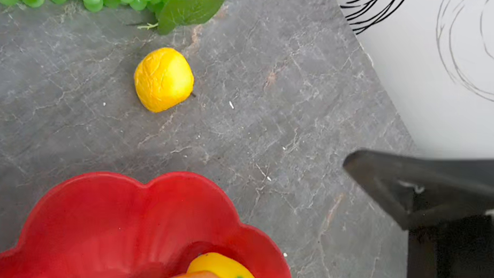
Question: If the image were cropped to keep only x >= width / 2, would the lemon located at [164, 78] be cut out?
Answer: yes

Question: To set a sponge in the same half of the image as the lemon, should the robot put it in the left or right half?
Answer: left

